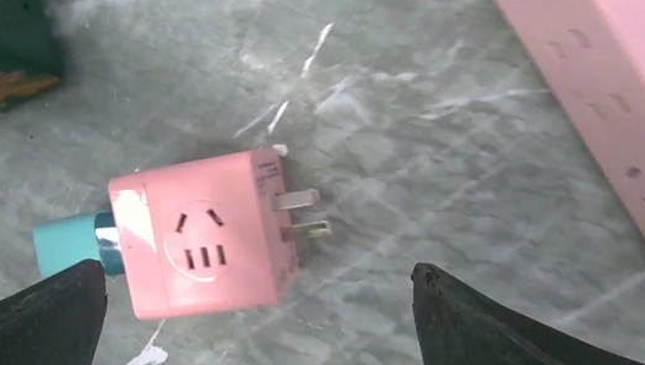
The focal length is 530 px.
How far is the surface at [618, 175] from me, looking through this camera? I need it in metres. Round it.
Roughly 0.23 metres.
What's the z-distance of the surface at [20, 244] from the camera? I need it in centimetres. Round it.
Around 27 centimetres.
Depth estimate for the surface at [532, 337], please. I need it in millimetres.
It's roughly 93 millimetres from the lens.
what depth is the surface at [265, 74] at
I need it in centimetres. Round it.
The surface at [265, 74] sits about 25 centimetres away.
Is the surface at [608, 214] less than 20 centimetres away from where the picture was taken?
no
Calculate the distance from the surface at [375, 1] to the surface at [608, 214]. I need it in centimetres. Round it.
That's roughly 14 centimetres.
